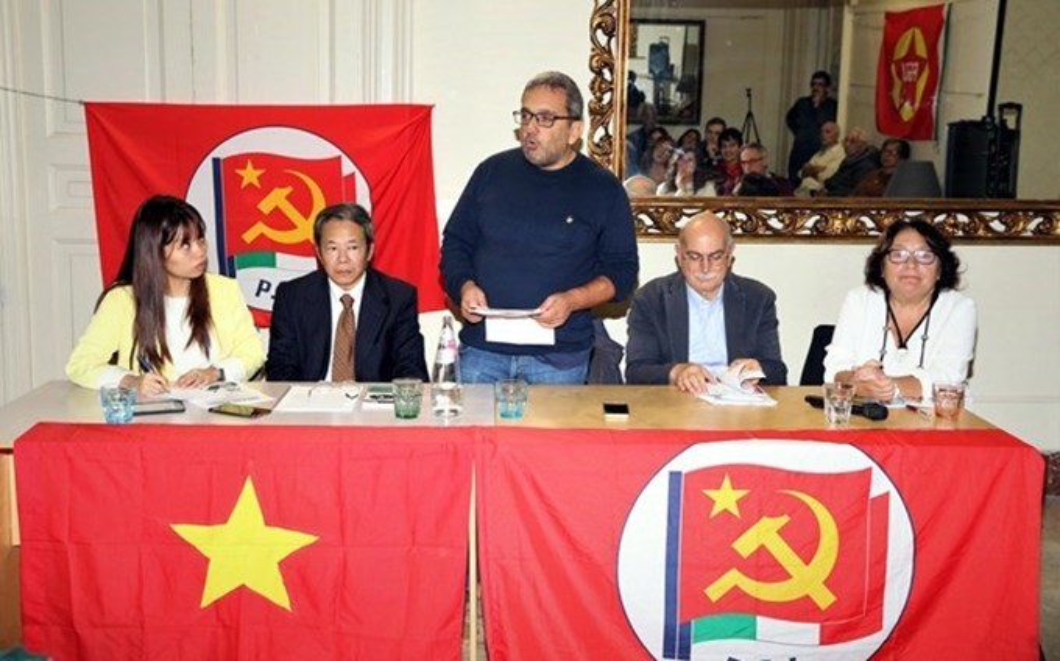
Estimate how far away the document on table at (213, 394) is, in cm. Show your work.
Opposite edges: (150, 398), (267, 394)
Physical size ≈ 29.6 cm
Size in pixels = sqrt((267 - 150)^2 + (398 - 394)^2) = 117 px
Focal length ≈ 1150 px
Depth = focal length * physical size / size in pixels = 1150 * 29.6 / 117 = 290.9 cm
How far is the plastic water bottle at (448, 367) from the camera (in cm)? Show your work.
Opposite edges: (445, 316), (447, 418)
Physical size ≈ 25.6 cm
Size in pixels = sqrt((447 - 445)^2 + (418 - 316)^2) = 102 px
Depth = focal length * physical size / size in pixels = 1150 * 25.6 / 102 = 288.6 cm
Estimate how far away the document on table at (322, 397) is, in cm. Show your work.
Opposite edges: (279, 399), (359, 398)
Physical size ≈ 20.0 cm
Size in pixels = sqrt((359 - 279)^2 + (399 - 398)^2) = 80 px
Depth = focal length * physical size / size in pixels = 1150 * 20.0 / 80 = 287.5 cm
